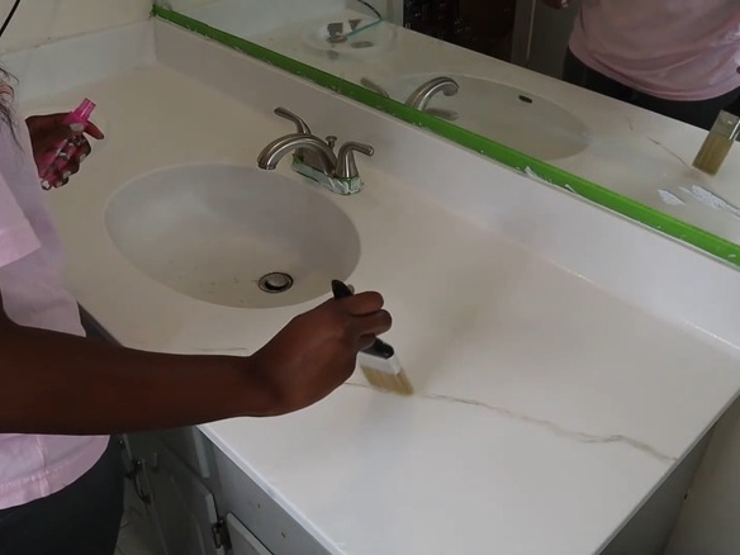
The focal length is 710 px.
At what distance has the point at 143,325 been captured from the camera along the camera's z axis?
2.91 ft

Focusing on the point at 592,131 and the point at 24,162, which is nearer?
the point at 24,162

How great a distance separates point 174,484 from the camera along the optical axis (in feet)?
3.44

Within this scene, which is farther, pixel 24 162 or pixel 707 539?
pixel 707 539

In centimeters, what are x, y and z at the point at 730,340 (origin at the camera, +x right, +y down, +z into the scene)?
(42, 7, 83)

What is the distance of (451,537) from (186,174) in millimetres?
834

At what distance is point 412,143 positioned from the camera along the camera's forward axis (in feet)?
3.58

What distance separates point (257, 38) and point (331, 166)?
40 centimetres

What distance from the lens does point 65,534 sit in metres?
0.76

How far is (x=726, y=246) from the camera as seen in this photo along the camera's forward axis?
80 cm

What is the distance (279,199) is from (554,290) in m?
0.52

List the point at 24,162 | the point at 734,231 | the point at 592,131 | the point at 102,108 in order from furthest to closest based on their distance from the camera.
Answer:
the point at 102,108 > the point at 592,131 > the point at 734,231 > the point at 24,162

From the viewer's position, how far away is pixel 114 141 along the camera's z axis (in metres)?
1.29

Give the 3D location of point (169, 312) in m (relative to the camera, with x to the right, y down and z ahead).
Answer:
(-0.25, 0.04, 0.91)

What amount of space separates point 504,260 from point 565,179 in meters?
0.14

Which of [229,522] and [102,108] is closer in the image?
[229,522]

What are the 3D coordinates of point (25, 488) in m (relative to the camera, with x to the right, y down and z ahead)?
(-0.32, 0.19, 0.66)

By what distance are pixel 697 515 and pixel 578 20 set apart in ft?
2.25

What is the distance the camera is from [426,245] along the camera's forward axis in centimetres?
101

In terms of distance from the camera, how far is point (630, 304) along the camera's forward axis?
0.90 metres

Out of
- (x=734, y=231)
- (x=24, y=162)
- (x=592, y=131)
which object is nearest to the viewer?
(x=24, y=162)

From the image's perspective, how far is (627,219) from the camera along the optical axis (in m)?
0.87

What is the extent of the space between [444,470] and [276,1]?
101cm
